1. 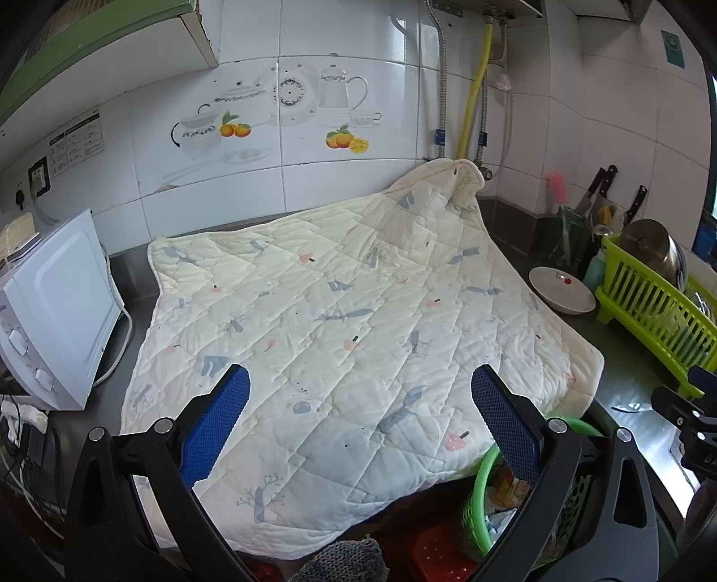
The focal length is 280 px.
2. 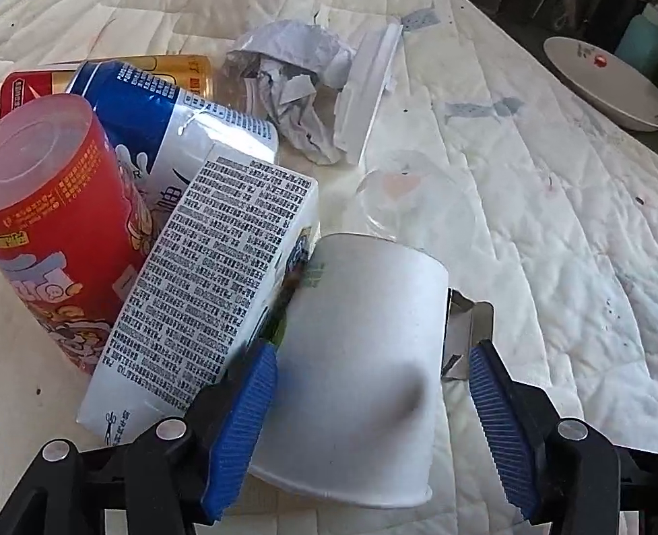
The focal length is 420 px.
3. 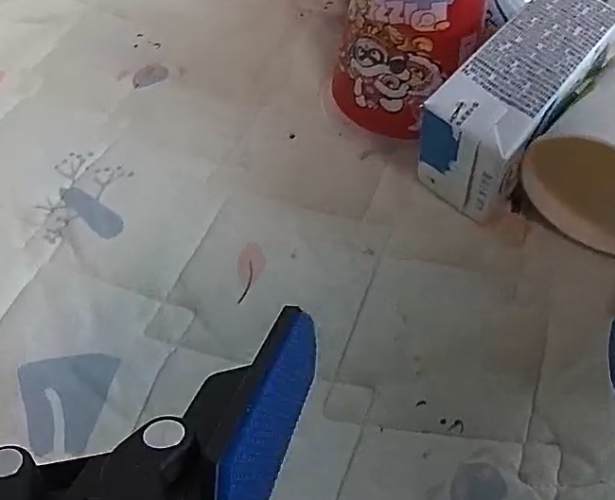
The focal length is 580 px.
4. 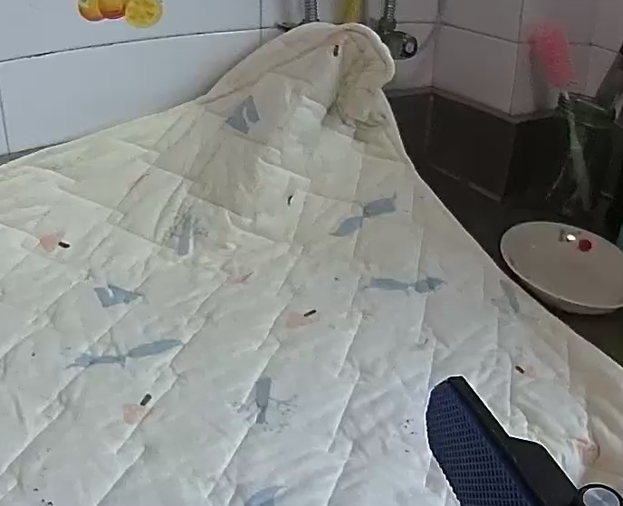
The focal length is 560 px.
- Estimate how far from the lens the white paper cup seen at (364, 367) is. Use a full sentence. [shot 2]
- Along the camera's viewing axis, the white paper cup seen at (364, 367) is 11.7 cm out.
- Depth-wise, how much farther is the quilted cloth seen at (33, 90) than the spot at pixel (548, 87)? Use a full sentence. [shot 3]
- The camera's distance to the quilted cloth seen at (33, 90) is greater than its distance to the spot at pixel (548, 87) by 9.5 cm.
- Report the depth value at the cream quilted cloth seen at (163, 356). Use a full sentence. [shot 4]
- As far as I can tell, the cream quilted cloth seen at (163, 356) is 46.5 cm from the camera.
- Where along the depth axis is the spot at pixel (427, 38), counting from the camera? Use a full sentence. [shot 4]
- Seen from the camera, the spot at pixel (427, 38) lies at a depth of 82.0 cm.
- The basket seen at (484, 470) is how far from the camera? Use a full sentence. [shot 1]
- Relative to the camera, the basket seen at (484, 470) sits at a depth of 27.1 cm.
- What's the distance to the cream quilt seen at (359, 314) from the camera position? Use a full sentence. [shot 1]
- The range from the camera to the cream quilt seen at (359, 314) is 47.4 cm.
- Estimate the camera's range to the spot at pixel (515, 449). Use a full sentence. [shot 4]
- In camera coordinates, the spot at pixel (515, 449) has a depth of 9.1 cm.
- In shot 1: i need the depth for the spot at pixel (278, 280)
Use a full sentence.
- The image puts the spot at pixel (278, 280) at a depth of 55.6 cm.
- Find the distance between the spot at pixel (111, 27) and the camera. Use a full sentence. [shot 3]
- The distance from the camera to the spot at pixel (111, 27) is 34.3 cm.
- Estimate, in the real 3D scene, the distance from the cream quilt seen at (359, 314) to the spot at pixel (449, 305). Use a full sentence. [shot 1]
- The vector from the cream quilt seen at (359, 314) to the spot at pixel (449, 305) has a length of 16.9 cm.
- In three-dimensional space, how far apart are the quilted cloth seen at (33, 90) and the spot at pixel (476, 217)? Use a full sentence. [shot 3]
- The vector from the quilted cloth seen at (33, 90) to the spot at pixel (476, 217) has a length of 26.0 cm.
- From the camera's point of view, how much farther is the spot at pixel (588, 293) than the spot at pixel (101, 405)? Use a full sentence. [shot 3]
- The depth of the spot at pixel (588, 293) exceeds that of the spot at pixel (101, 405) by 3.2 cm.
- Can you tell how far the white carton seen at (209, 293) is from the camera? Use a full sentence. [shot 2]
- The white carton seen at (209, 293) is at a depth of 12.0 cm.
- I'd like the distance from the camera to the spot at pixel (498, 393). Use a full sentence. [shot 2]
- The range from the camera to the spot at pixel (498, 393) is 9.0 cm.
